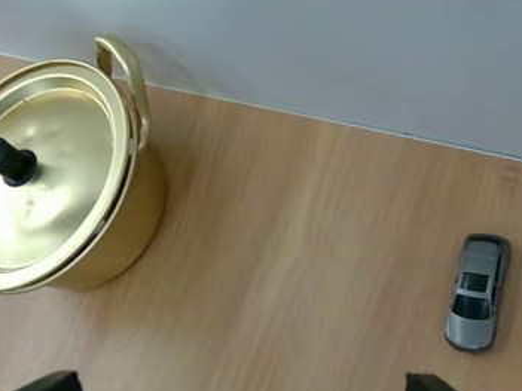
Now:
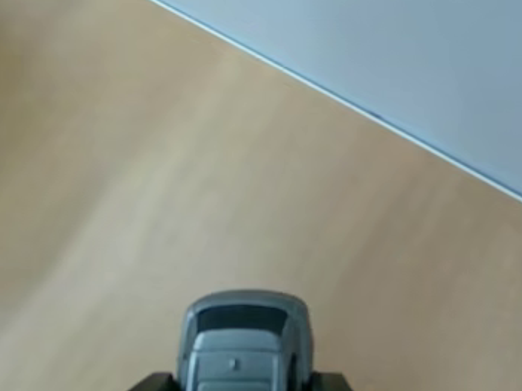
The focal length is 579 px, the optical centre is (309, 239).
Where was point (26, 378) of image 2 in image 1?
[265, 311]
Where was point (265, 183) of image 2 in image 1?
[359, 184]
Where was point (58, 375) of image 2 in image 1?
[281, 305]
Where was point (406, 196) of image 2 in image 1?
[432, 170]
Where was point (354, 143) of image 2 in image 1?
[399, 152]
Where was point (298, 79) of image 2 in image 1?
[362, 129]
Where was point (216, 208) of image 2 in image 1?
[338, 203]
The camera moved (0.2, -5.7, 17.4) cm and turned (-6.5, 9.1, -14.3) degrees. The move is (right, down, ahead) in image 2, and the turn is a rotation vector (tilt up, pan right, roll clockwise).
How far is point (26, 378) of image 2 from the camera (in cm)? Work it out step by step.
Match in image 1: (265, 311)
Lens distortion: small
With the camera's turn undone = (265, 311) rotated by (6.5, -9.1, 14.3) degrees = (163, 222)
Shift in y = 222 - 378 = -156 px
Pixels from centre = 222 - 239 = -17 px
Depth = (focal length * move down - pixels from centre * move ahead) / shift = (579 * (-5.7) - (-17) * 17.4) / (-156) = (-3300.3 - (-295.8)) / (-156) = -3004.5 / (-156) = 19.3 cm
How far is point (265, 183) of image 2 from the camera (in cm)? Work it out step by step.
Match in image 1: (359, 184)
Lens distortion: small
With the camera's turn undone = (359, 184) rotated by (6.5, -9.1, 14.3) degrees = (288, 120)
Shift in y = 120 - 183 = -63 px
Pixels from centre = 120 - 239 = -119 px
Depth = (focal length * move down - pixels from centre * move ahead) / shift = (579 * (-5.7) - (-119) * 17.4) / (-63) = (-3300.3 - (-2070.6)) / (-63) = -1229.7 / (-63) = 19.5 cm
